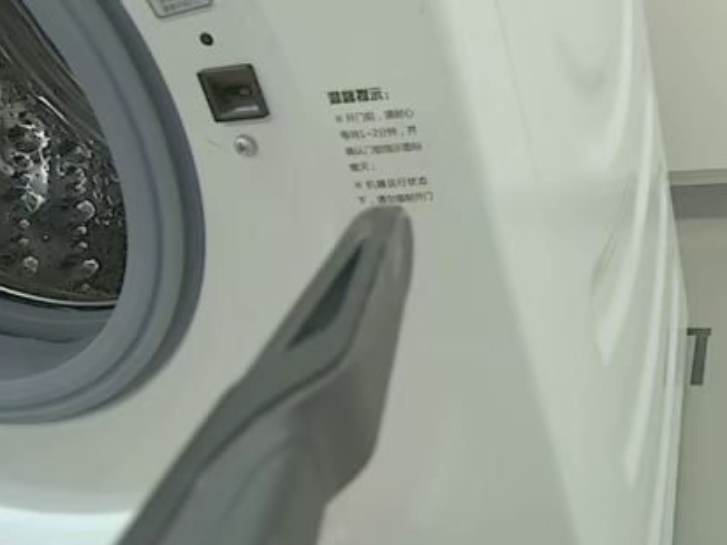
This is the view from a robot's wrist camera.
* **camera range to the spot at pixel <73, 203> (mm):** 502
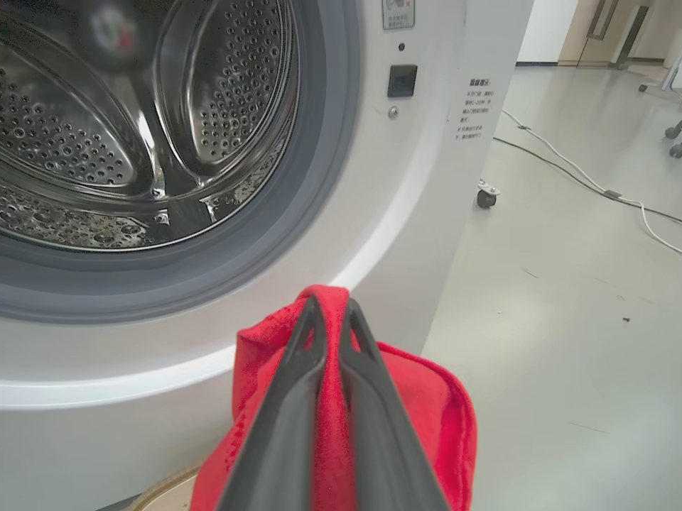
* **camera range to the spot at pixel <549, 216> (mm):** 1043
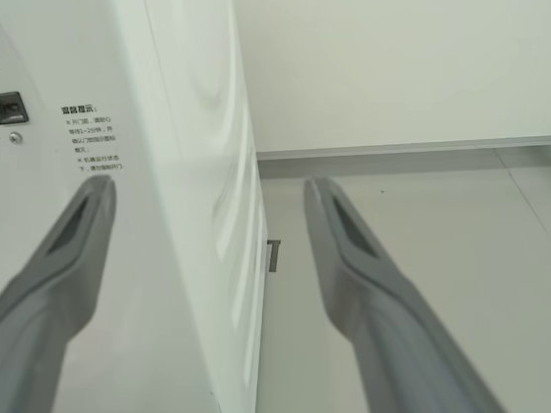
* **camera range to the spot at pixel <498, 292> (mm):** 728
